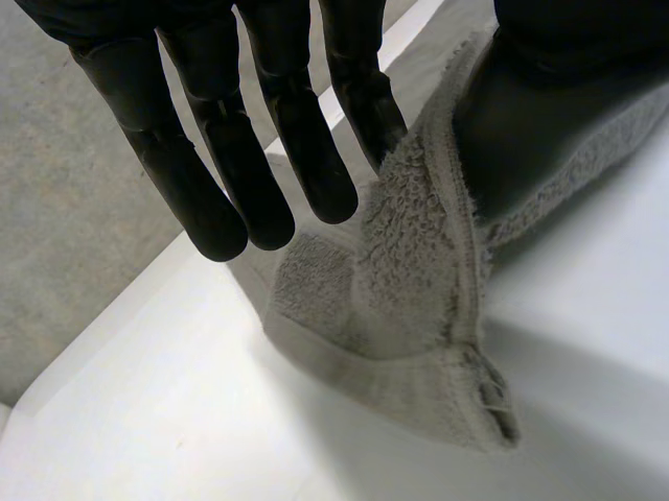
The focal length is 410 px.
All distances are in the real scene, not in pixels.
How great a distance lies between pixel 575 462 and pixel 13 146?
0.66 meters

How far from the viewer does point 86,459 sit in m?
0.29

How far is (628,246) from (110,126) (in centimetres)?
62.1

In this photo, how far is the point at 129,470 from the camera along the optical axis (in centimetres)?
24.7

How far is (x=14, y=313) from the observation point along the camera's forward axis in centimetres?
55.2

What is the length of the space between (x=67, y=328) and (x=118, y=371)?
274mm

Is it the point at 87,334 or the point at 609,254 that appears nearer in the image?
the point at 609,254

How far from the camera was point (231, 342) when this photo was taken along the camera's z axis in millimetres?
282

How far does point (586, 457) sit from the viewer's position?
115 mm

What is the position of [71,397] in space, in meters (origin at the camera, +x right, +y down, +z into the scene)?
(-0.268, 0.146, 0.413)

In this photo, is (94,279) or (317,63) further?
(317,63)

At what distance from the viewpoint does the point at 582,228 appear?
0.17 metres

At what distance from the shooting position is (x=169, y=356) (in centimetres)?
33.0

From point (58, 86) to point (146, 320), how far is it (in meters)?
0.35

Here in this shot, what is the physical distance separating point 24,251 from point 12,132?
15.4 cm

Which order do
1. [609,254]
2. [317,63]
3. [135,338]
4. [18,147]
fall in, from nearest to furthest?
1. [609,254]
2. [135,338]
3. [18,147]
4. [317,63]

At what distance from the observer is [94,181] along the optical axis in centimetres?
57.1

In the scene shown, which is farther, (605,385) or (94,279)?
(94,279)

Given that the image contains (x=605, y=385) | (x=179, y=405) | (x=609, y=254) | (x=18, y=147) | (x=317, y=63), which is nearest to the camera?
(x=605, y=385)

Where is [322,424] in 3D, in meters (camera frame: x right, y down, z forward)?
(-0.006, 0.074, 0.178)

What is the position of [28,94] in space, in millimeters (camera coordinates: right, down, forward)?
(-392, -204, 520)

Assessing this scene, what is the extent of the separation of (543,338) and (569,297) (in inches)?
0.75

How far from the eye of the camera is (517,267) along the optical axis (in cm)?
17.4
